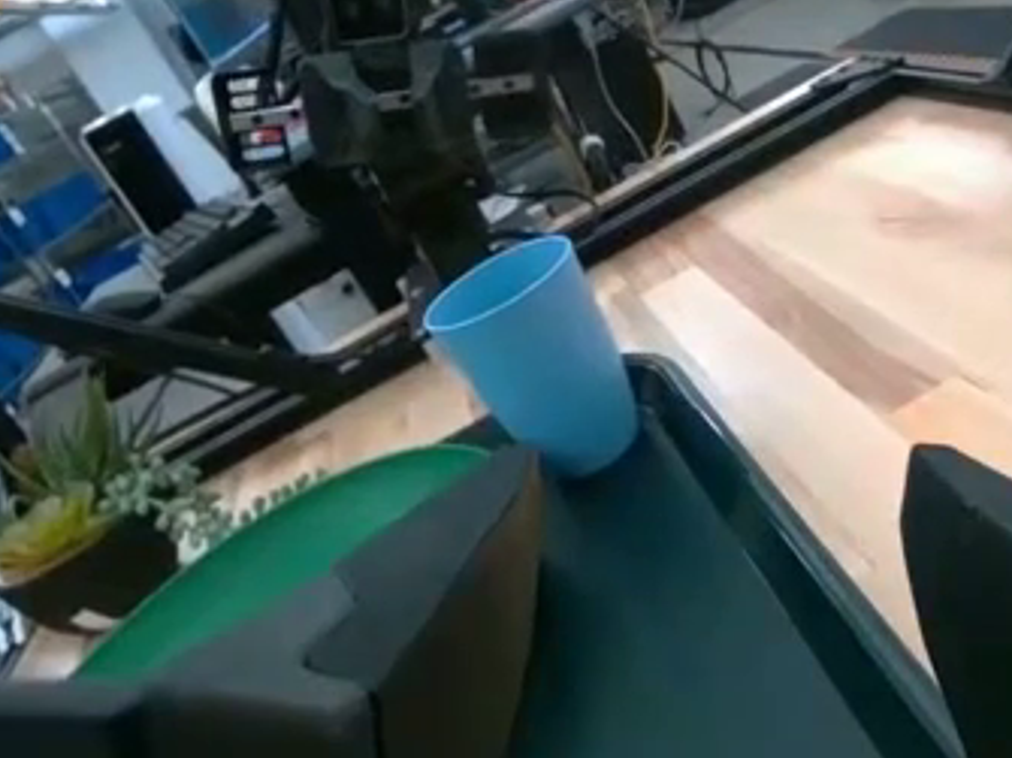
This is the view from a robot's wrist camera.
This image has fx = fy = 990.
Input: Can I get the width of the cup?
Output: 2.7 inches.
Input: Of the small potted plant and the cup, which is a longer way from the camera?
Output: The small potted plant.
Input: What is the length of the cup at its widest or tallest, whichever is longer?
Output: 4.7 inches.
